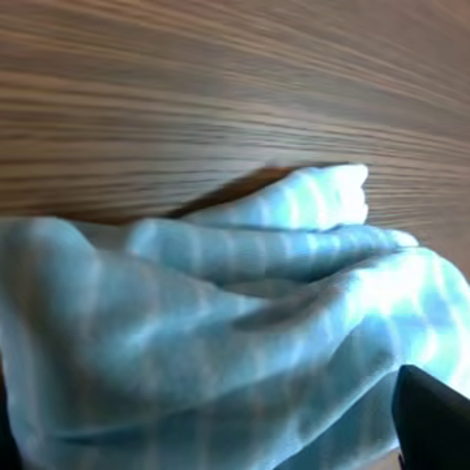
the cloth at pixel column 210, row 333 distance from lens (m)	0.09
